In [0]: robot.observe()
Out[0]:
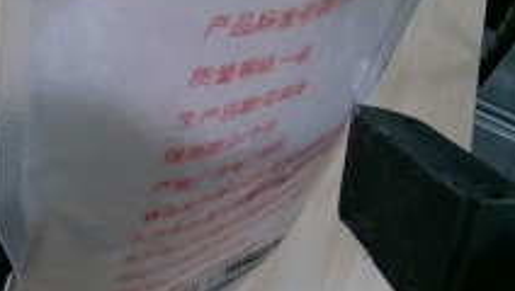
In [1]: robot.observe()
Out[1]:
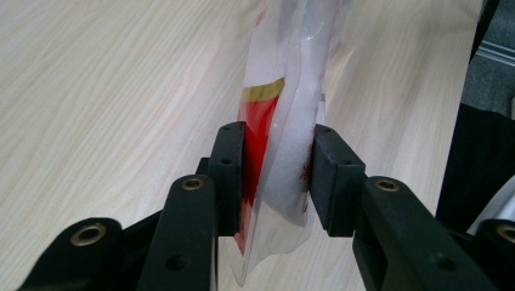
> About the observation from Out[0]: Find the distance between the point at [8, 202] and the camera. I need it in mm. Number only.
69
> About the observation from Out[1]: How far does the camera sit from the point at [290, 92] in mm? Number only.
94
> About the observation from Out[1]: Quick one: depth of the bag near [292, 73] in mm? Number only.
93
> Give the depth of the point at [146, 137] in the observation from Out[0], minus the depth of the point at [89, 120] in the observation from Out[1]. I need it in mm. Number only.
-182
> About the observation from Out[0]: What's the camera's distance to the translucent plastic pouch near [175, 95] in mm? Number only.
79
